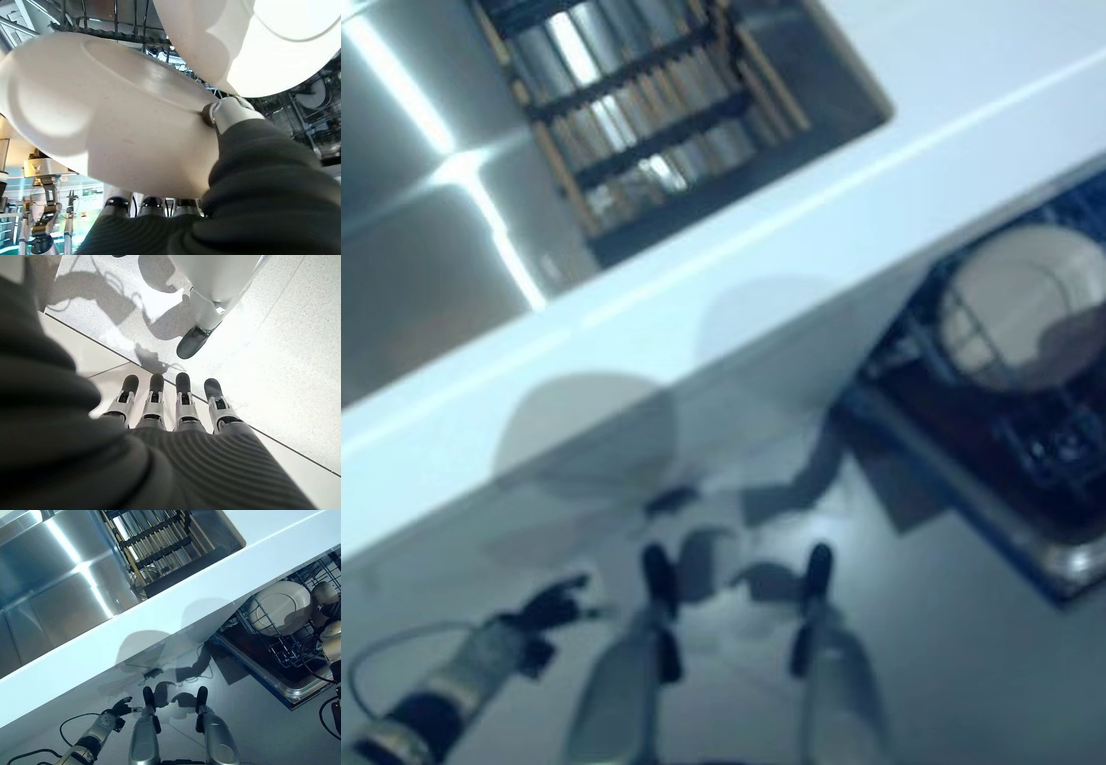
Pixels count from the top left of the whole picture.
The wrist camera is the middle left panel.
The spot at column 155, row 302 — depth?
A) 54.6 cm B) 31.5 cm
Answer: A
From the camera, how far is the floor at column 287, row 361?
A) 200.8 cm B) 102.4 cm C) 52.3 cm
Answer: C
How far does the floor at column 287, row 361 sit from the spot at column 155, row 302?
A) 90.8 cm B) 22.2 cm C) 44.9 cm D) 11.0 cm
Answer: C
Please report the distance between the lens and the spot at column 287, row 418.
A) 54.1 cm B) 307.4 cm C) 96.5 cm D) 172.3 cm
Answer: A
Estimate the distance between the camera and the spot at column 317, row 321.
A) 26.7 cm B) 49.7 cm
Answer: B
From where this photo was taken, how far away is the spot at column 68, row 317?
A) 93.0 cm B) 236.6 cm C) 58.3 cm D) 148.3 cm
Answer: C
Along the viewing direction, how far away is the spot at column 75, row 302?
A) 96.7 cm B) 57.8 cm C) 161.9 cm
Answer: B
